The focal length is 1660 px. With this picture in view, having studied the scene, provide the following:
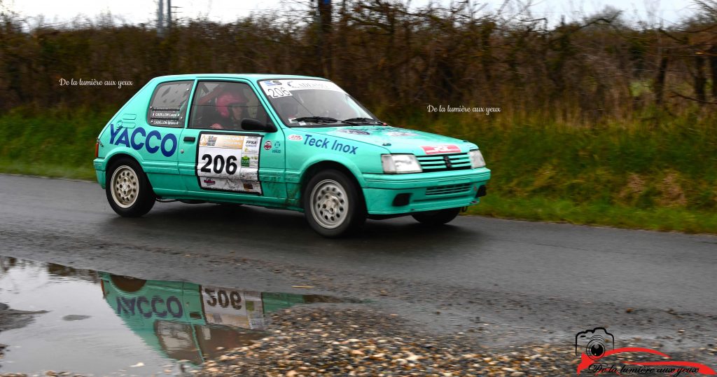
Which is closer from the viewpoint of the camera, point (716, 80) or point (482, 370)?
point (482, 370)

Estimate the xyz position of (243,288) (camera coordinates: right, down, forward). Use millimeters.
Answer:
(-894, 774, 12906)

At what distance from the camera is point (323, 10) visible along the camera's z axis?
107 feet

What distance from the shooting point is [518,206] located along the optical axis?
2223 cm

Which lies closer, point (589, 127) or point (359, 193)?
point (359, 193)

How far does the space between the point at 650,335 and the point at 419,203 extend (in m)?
6.77

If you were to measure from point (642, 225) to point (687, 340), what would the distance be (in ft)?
31.0

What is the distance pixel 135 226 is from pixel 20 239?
206cm

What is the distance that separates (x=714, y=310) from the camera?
1144 cm

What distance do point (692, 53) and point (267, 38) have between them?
11609 millimetres

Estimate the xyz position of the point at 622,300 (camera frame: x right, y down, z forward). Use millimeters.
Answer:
(1919, 811, 12078)

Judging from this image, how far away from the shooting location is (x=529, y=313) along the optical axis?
11.3 meters

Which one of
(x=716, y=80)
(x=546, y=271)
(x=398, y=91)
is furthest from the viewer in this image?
(x=398, y=91)

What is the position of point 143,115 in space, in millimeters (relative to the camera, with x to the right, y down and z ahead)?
(-2608, -881, 20219)

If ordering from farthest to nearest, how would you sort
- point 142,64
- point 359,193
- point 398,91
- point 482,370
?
point 142,64
point 398,91
point 359,193
point 482,370

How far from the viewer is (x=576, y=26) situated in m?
29.0

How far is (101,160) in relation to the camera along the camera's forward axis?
2077 centimetres

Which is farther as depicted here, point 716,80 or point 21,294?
point 716,80

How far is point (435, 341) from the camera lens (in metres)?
9.89

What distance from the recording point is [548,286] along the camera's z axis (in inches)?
513

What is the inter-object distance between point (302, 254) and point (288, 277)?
6.52ft

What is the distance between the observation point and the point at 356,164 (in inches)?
653

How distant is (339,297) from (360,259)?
297cm
